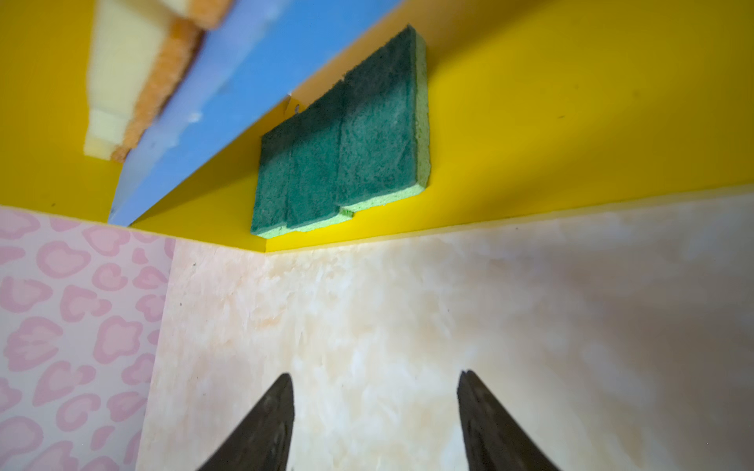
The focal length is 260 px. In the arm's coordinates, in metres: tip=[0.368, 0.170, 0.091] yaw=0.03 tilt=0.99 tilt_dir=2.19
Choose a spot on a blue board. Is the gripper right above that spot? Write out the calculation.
Blue board: at (276, 40)
Where the gripper would land: (461, 363)
Offset right in the image ≈ 0.031 m (measured in the arm's xy plane; from this camera angle, the point appears left of the landing spot)
Offset up in the image ≈ 0.068 m
Image right, in the arm's axes = (cos(yaw), sin(yaw)) = (cos(0.03), sin(0.03)) = (1.000, 0.030)
Image up, in the arm's axes = (-sin(yaw), cos(yaw)) = (-0.030, 1.000)
Move = offset right × image right + offset up × image up = 0.031 × (1.000, 0.030) + 0.068 × (-0.030, 1.000) = (0.029, 0.069) m
New position = tip + move = (0.368, 0.170) + (0.029, 0.069) = (0.397, 0.239) m
Length of the move = √(0.029² + 0.069²) = 0.075 m
Lined up (within 0.02 m)? 0.075 ≥ 0.02, so no
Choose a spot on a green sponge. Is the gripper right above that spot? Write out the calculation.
Green sponge: at (383, 172)
Where the gripper would land: (461, 363)
Offset right in the image ≈ -0.029 m
Offset up in the image ≈ 0.113 m
Image right, in the arm's axes = (cos(yaw), sin(yaw)) = (cos(0.03), sin(0.03)) = (1.000, 0.030)
Image up, in the arm's axes = (-sin(yaw), cos(yaw)) = (-0.030, 1.000)
Move = offset right × image right + offset up × image up = -0.029 × (1.000, 0.030) + 0.113 × (-0.030, 1.000) = (-0.032, 0.112) m
New position = tip + move = (0.368, 0.170) + (-0.032, 0.112) = (0.336, 0.282) m
Length of the move = √((-0.032)² + 0.112²) = 0.116 m
Lined up (within 0.02 m)? 0.116 ≥ 0.02, so no
